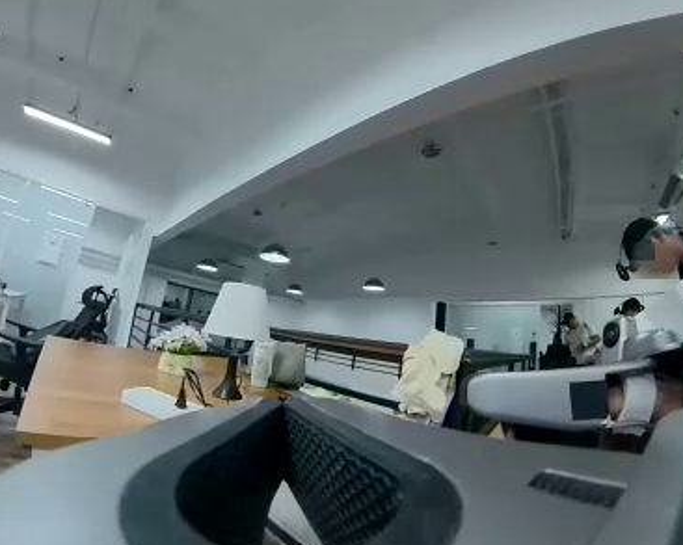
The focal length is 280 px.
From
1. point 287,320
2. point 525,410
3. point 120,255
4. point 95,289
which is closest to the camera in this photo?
point 525,410

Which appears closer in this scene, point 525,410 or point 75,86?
point 525,410

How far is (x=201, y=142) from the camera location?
11.854ft

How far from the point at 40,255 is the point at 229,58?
3783 millimetres

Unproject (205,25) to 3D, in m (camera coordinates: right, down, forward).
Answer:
(-1.269, -2.529, 2.026)

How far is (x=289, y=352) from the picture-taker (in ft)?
3.697

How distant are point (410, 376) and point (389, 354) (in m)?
0.163

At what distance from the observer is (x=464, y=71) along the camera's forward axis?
1.116 metres

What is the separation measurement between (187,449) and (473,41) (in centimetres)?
171.7

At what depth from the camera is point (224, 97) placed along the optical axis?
2.986 meters

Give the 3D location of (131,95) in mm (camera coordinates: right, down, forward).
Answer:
(-2821, -2481, 2776)

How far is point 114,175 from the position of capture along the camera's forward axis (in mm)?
3645

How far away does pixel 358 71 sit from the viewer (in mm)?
1638

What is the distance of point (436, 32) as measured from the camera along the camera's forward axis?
1270 mm

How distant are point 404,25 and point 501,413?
2123 mm

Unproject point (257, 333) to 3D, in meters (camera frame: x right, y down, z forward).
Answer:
(-0.242, 0.184, 0.789)

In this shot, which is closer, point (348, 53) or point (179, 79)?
point (348, 53)

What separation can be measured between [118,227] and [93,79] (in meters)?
2.422

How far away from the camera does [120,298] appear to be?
3937mm

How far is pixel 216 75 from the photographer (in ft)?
8.696

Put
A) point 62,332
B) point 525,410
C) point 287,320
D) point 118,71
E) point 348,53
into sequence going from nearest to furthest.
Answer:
point 525,410 → point 62,332 → point 348,53 → point 118,71 → point 287,320

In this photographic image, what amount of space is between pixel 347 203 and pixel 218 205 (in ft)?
6.847

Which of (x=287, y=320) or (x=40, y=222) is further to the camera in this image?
(x=287, y=320)
